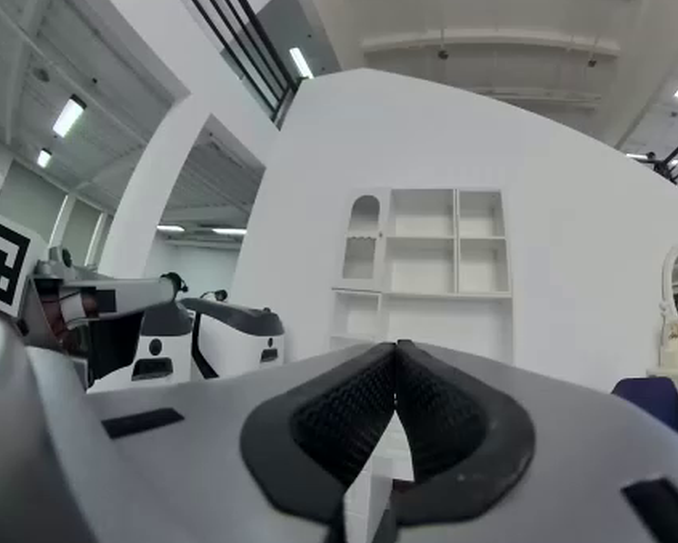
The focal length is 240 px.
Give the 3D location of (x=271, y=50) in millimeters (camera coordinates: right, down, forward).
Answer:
(-896, -2350, 2037)

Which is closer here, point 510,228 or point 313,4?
point 510,228

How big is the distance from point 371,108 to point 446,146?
865 millimetres

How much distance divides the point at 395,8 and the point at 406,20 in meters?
0.314

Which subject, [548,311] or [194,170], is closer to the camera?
[548,311]

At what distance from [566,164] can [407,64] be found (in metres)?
4.497

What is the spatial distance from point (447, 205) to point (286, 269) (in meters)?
1.243

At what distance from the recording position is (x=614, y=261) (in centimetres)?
93.8

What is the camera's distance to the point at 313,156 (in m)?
2.001

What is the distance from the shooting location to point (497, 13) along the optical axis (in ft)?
7.106

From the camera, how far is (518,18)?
6.784 feet

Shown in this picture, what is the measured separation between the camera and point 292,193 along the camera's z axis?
6.522ft

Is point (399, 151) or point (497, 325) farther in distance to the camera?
point (399, 151)

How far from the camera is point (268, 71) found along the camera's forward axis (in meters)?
2.161

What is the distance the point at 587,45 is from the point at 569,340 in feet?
18.548

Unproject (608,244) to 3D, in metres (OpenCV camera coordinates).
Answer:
(1.716, -0.087, 0.968)

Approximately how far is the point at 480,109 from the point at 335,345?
6.939 ft

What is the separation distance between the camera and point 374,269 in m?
1.321

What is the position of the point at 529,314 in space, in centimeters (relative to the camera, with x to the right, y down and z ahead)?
(107.1, 30.1, 113.8)

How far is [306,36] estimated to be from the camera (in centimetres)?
360.5

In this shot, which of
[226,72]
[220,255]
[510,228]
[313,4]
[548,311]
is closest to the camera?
[548,311]

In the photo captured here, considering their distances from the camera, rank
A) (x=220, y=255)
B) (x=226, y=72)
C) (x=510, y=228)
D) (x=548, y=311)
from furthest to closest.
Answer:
(x=220, y=255) > (x=226, y=72) > (x=510, y=228) > (x=548, y=311)

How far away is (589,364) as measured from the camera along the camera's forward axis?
3.093 feet
